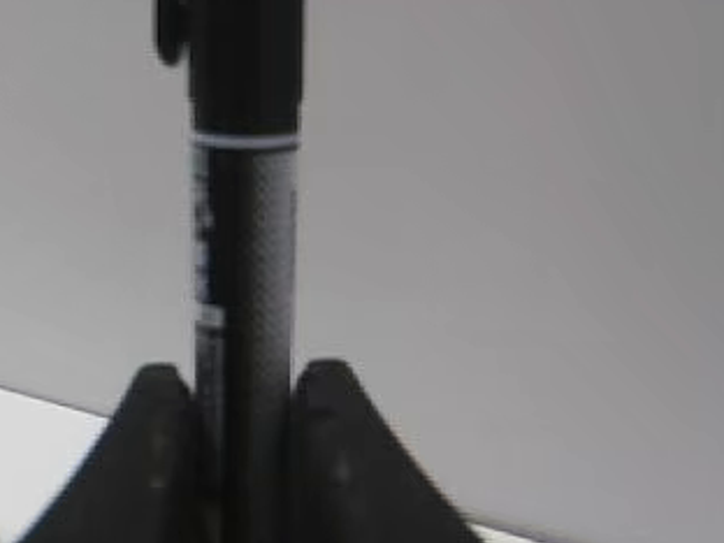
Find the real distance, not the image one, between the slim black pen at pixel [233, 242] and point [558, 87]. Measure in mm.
212
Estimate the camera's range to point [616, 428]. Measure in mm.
347
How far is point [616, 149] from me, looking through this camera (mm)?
304
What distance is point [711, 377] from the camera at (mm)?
328
